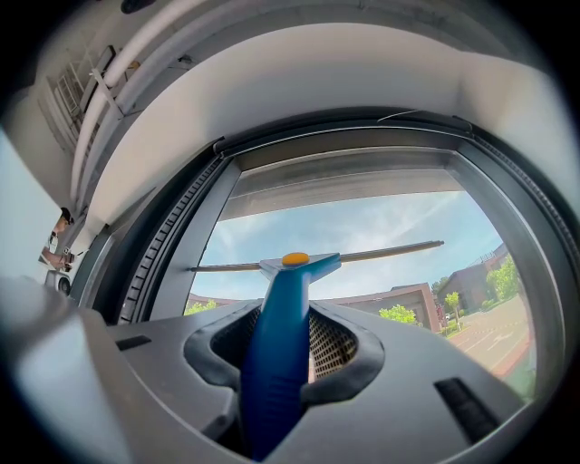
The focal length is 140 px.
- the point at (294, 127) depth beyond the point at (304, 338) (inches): 7.9
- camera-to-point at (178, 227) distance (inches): 7.4
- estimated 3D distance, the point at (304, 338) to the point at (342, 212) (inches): 12.8
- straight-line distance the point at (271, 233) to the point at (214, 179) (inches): 7.6
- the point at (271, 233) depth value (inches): 14.2
